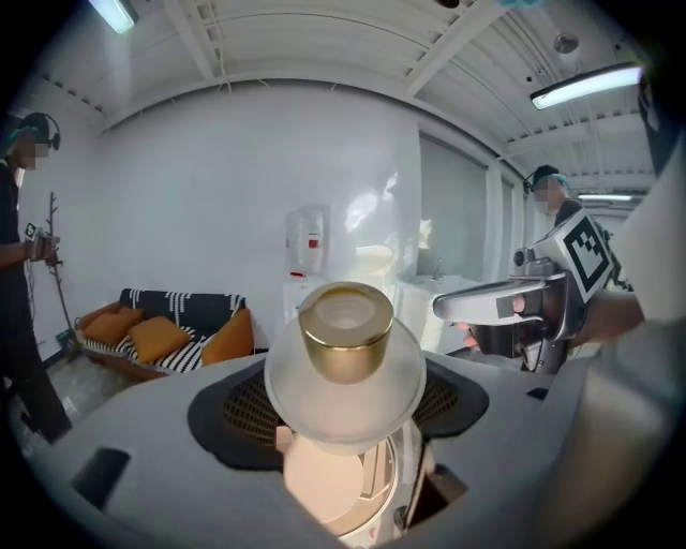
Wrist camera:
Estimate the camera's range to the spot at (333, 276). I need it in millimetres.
Along the camera's viewing axis, the spot at (333, 276) is 1440 millimetres out.
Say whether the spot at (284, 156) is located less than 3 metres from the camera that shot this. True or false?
True.
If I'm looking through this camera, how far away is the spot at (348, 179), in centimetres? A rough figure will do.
From the lens, the spot at (348, 179) is about 132 centimetres away.
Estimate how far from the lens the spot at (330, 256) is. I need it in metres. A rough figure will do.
Measured from the camera, the spot at (330, 256) is 1.40 metres away.
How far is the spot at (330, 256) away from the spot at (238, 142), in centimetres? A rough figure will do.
Measured in 3D, the distance from the spot at (330, 256) to the spot at (238, 142) is 134 centimetres.
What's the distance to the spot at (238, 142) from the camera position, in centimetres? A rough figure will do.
The estimated depth of the spot at (238, 142) from the camera is 104 centimetres.
